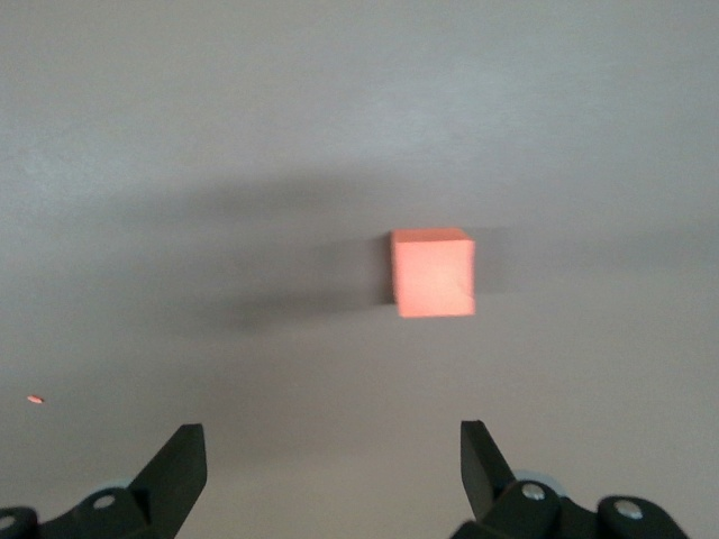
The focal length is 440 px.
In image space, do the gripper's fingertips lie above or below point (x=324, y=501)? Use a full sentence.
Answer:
In the picture, the gripper's fingertips are above point (x=324, y=501).
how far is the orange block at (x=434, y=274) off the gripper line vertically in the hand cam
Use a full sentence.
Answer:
Looking through the wrist camera, the vertical separation between the gripper's forward line and the orange block at (x=434, y=274) is 0.035 meters up.
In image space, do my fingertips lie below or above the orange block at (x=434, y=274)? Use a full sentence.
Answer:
In the picture, the fingertips are below the orange block at (x=434, y=274).
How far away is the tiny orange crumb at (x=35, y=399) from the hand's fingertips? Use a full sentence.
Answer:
Measured from the fingertips, the tiny orange crumb at (x=35, y=399) is 0.449 meters away.
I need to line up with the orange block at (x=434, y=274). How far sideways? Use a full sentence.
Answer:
Taken left-right from the claw, the orange block at (x=434, y=274) is located 0.071 meters to the right.
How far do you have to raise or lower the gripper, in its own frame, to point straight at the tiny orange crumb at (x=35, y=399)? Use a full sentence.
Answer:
The up/down offset of the tiny orange crumb at (x=35, y=399) from the tool axis, in gripper coordinates, is 0.108 meters down.
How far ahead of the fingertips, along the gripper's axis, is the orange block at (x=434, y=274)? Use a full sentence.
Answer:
In the pointing direction, the distance still to close between the jaws and the orange block at (x=434, y=274) is 0.193 meters.
